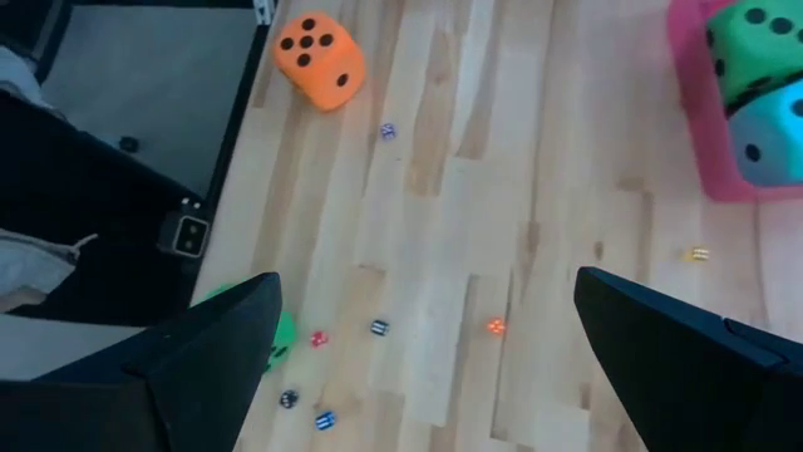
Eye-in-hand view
From the pink tray at (725, 187), in which camera directions and by how much does the orange die at (319, 58) lie? Left/right, up/down, forward/back please. In centimetres, please.
=> Left: 39 cm; up: 14 cm; forward: 6 cm.
Judging by the photo, is the tiny purple die at (389, 129) left of the gripper fingertips or right of them?
=> Left.
I'm trying to figure out the layout here. Is the orange die at (319, 58) on the left or the right of the green die at (757, 26) in the photo?
=> Left.
Looking from the green die at (757, 26) in the image, is the tiny purple die at (389, 129) up or down?
=> Down.
Is 55 cm of forward travel enough to carry the fingertips beyond the point where they line up with the tiny purple die at (389, 129)? Reply YES or NO.
=> YES.
